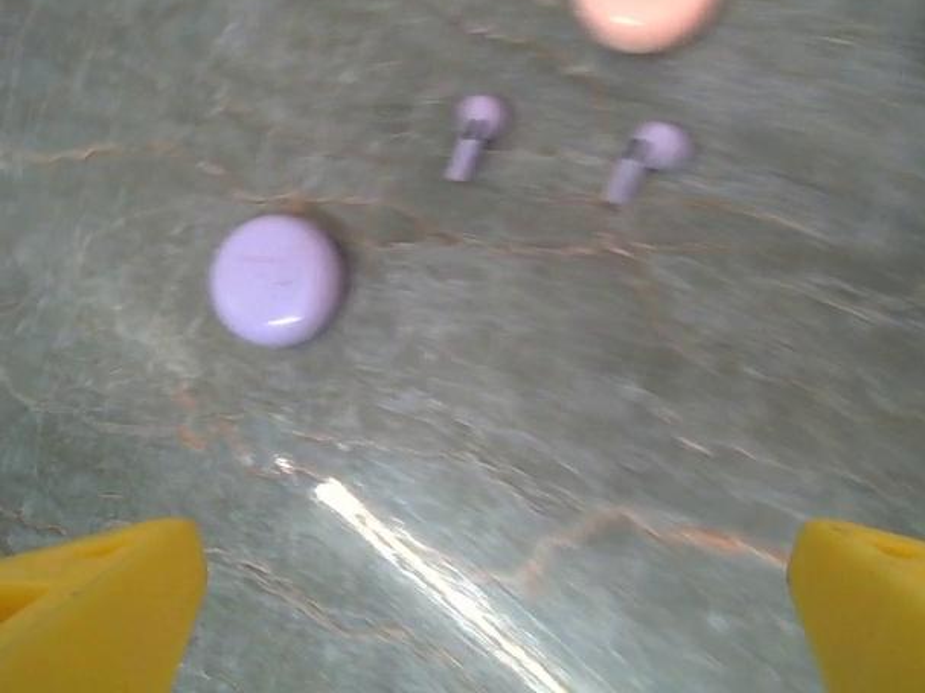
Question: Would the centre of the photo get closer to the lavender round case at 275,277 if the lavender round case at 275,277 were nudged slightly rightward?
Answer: Yes

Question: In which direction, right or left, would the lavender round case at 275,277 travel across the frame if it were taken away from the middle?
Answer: Left

